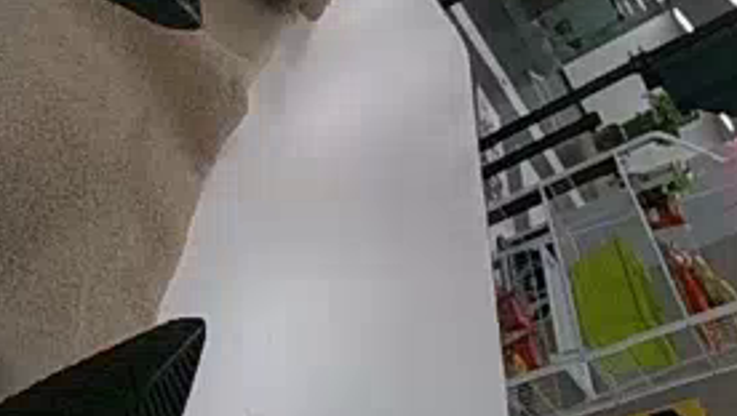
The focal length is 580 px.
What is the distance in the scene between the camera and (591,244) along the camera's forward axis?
220.7 cm

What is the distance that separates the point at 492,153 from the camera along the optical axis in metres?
4.378

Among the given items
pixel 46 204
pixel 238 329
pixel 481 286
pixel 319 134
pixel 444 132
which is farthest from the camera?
pixel 444 132

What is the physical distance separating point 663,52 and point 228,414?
2.205 metres

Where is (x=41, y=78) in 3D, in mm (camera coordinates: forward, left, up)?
(264, 141, 57)

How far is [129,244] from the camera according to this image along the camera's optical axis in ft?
0.877

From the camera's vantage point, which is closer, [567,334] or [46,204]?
[46,204]

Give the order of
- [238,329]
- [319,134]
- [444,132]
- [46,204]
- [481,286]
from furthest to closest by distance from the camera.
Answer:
[444,132] > [481,286] > [319,134] > [238,329] > [46,204]

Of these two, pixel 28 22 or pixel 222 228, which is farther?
pixel 222 228

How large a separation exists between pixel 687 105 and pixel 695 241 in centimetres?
58.9

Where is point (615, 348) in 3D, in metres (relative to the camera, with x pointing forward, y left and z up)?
(1.433, -0.628, -0.357)

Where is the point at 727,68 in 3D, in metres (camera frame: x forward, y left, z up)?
(1.924, -1.294, 0.503)

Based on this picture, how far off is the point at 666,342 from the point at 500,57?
5.371 m

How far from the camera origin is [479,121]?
14.860ft

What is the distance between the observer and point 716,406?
6.061 feet

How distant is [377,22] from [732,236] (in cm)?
211.4

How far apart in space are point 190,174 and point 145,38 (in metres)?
0.077

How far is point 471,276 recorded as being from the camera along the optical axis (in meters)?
0.600

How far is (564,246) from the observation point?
78.64 inches

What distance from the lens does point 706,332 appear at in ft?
4.604

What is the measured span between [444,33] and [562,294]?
1549mm

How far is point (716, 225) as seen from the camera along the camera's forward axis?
2.182 metres

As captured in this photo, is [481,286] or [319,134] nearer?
[319,134]
